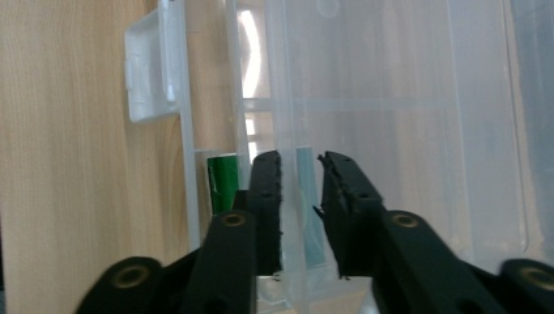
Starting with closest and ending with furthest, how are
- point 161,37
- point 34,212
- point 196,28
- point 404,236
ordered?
point 404,236
point 161,37
point 34,212
point 196,28

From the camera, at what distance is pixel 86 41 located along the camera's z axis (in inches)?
9.32

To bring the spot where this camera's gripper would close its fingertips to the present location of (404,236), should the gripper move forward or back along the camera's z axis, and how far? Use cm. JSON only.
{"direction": "back", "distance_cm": 4.8}

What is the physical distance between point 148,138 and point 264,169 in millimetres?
185

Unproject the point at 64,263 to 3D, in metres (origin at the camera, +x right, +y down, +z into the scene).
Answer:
(-0.165, 0.083, 0.220)

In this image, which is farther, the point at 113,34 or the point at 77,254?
the point at 113,34

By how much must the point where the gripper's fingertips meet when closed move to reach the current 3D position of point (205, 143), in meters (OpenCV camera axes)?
(-0.074, -0.019, 0.151)

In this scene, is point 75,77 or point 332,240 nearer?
point 332,240

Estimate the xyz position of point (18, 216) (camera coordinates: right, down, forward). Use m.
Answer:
(-0.195, 0.045, 0.213)

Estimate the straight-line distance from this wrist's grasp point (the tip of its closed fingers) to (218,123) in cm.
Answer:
17.3

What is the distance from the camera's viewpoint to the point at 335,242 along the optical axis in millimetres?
86

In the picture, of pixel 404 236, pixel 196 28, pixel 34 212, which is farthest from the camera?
pixel 196 28

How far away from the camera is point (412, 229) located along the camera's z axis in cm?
6.7

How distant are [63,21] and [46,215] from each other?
0.157 meters

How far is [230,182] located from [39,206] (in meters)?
0.158

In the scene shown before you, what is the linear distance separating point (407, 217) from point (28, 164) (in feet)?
0.880

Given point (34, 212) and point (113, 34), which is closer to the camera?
point (34, 212)

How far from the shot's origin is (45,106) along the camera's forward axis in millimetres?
224

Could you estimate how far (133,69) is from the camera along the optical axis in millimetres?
196

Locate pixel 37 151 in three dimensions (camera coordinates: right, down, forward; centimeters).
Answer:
(-18.7, -0.4, 22.0)

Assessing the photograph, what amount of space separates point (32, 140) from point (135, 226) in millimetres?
103

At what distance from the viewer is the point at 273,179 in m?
0.090

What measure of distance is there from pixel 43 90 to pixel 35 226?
107mm

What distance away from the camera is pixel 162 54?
6.53 inches

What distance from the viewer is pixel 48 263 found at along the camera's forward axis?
21.7 cm

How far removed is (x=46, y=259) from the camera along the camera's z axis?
8.52 inches

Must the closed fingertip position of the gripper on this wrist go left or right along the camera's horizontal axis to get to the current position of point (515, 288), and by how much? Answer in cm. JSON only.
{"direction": "right", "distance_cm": 3.7}
